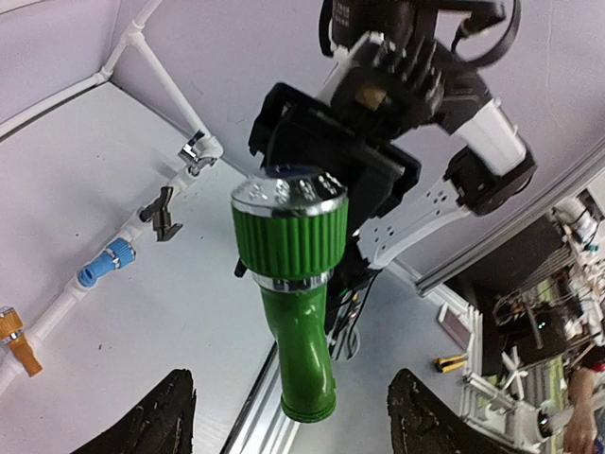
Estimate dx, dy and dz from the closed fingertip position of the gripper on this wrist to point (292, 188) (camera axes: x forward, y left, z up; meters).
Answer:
(0.005, 0.001, 0.062)

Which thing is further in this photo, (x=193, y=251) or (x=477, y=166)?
(x=193, y=251)

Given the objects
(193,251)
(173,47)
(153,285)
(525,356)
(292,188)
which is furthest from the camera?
(525,356)

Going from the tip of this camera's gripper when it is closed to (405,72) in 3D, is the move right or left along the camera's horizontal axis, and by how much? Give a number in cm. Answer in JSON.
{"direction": "right", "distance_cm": 3.9}

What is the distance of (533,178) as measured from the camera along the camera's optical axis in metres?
0.543

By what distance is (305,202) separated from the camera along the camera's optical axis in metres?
0.094

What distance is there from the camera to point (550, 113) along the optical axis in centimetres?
45.3

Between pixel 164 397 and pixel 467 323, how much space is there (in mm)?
957

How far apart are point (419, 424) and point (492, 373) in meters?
1.508

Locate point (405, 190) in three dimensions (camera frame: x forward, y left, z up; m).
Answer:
(0.189, -0.067, 0.019)

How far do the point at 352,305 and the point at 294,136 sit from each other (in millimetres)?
538

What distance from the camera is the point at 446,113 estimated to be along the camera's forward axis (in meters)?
0.236

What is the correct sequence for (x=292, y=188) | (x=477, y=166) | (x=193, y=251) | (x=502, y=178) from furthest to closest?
(x=193, y=251) > (x=477, y=166) > (x=502, y=178) > (x=292, y=188)

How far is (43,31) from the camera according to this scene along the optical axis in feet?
1.467

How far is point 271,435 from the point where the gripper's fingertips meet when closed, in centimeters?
45.1

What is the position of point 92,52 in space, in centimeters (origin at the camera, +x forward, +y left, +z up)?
(63.5, 51.9, 43.3)

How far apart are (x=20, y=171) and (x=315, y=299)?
0.664 m

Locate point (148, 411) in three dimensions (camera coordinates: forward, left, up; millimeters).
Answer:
(65, 36, -47)

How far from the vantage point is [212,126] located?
2.445 ft

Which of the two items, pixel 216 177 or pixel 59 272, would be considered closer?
pixel 59 272

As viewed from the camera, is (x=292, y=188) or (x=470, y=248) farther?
(x=470, y=248)

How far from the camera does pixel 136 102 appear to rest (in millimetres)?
720

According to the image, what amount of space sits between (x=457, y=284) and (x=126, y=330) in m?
1.014

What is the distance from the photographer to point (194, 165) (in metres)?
0.601

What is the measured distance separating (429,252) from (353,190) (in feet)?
2.194

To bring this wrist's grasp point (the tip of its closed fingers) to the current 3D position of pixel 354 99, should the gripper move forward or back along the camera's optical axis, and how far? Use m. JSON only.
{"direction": "forward", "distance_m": 0.036}

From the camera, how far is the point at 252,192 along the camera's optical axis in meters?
0.098
